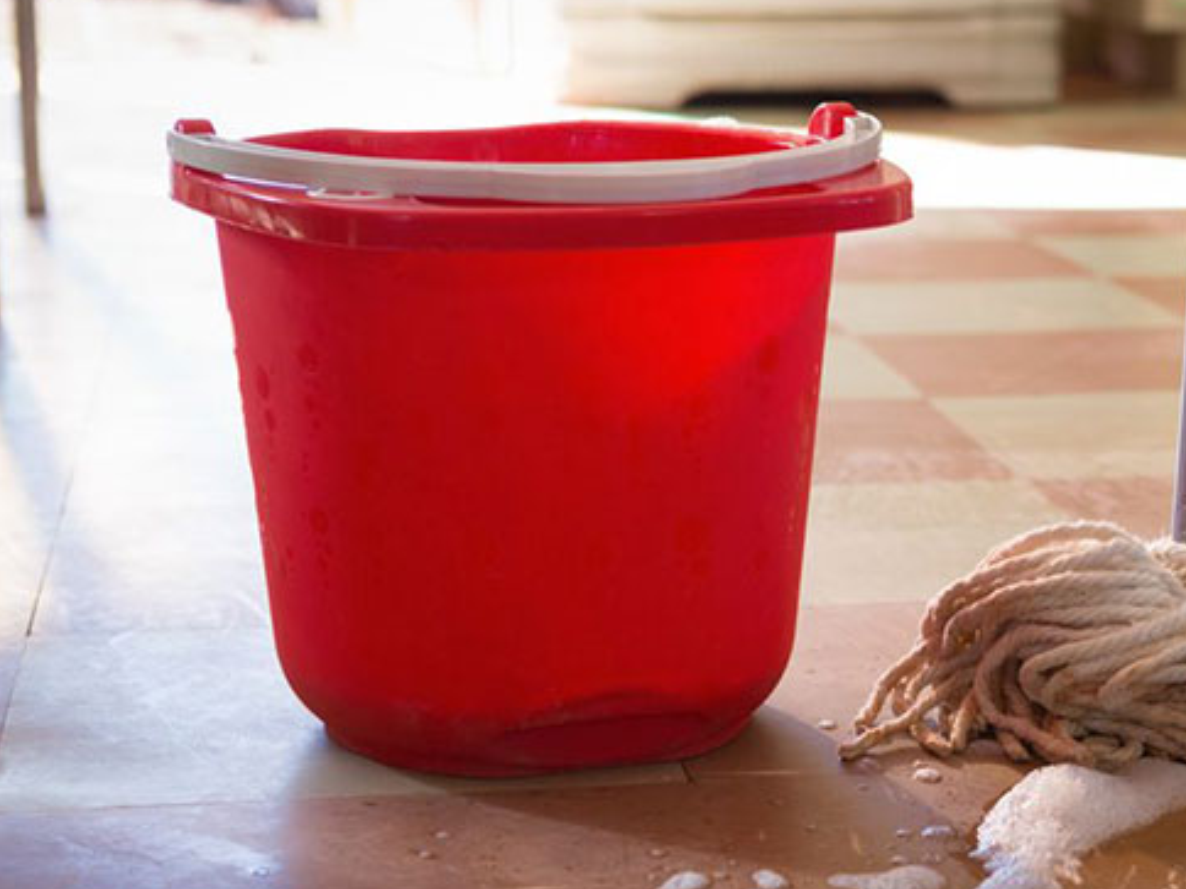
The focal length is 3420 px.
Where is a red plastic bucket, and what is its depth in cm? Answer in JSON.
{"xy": [532, 437], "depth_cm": 150.0}
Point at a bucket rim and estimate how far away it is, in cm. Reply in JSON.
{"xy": [567, 221], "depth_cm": 145.8}
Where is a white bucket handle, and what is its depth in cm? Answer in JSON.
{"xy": [535, 177], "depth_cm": 146.2}
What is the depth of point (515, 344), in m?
1.488
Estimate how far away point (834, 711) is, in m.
1.668
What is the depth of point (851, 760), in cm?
160.5
